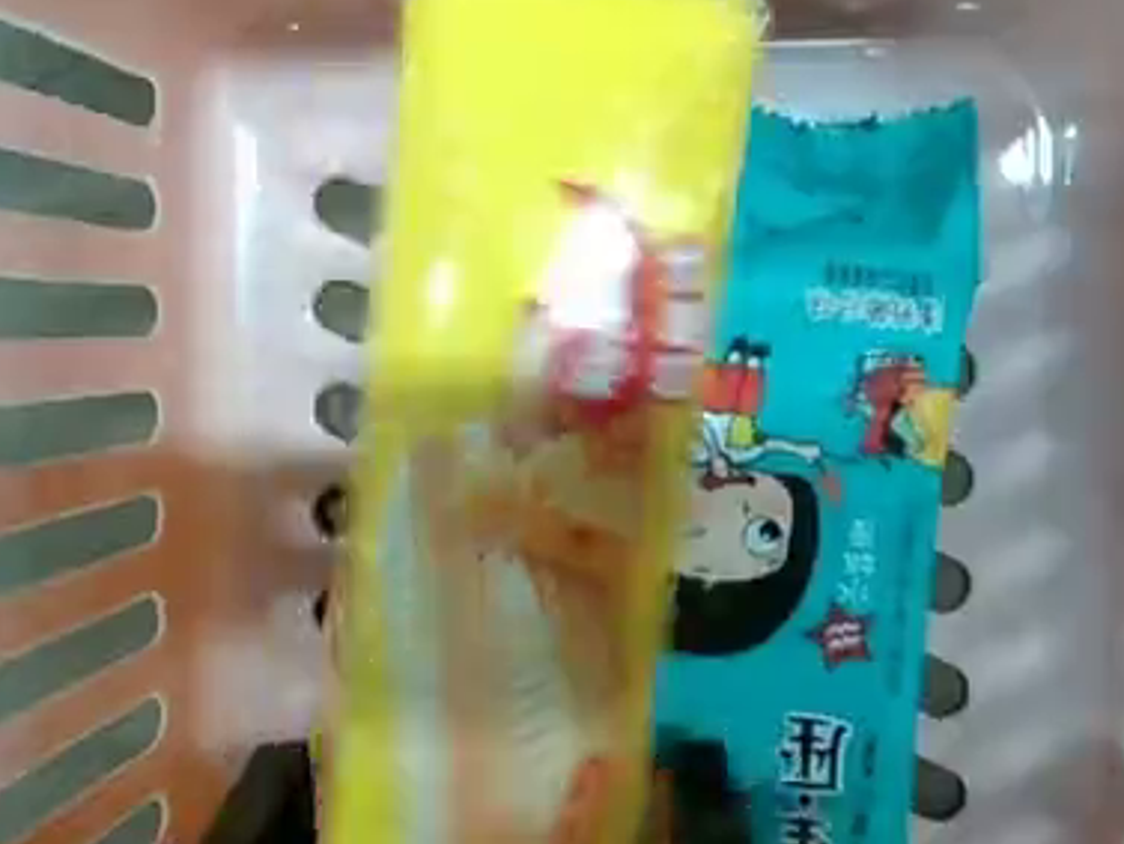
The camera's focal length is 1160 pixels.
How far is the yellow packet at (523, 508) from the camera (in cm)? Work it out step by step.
Physical size ≈ 3.1 cm
Edges: (354, 487), (682, 528)
Size in pixels = √((682 − 354)² + (528 − 487)²) = 331 px
Depth = focal length × physical size ÷ size in pixels = 1160 × 3.1 ÷ 331 = 10.9 cm
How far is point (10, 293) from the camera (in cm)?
15.0
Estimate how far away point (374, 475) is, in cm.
10.6
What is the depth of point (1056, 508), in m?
0.193
